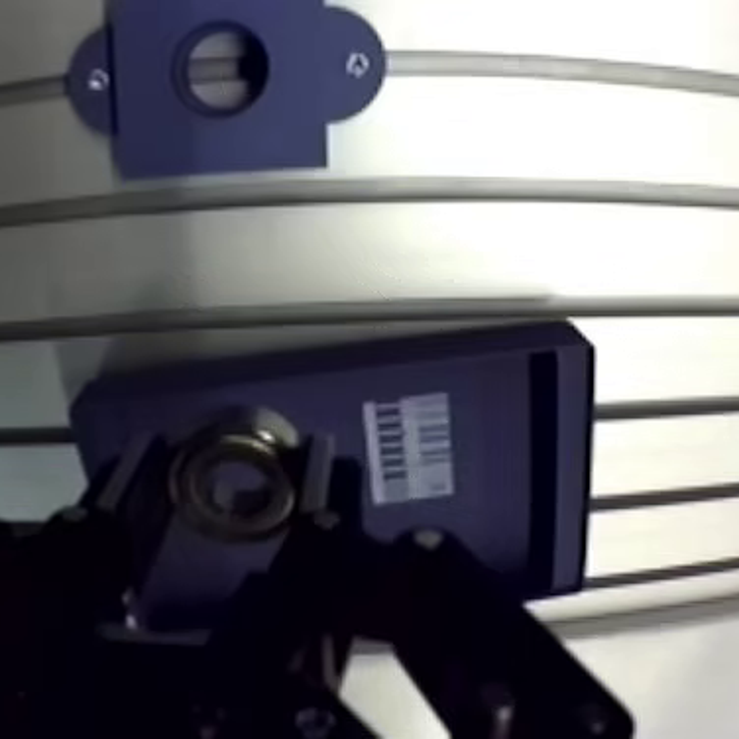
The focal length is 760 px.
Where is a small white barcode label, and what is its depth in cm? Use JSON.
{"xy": [407, 425], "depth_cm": 32.0}
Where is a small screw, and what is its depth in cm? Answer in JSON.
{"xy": [356, 65], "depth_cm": 25.7}
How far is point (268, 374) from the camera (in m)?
0.291
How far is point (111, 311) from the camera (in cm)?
29.7
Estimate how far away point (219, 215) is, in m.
0.285
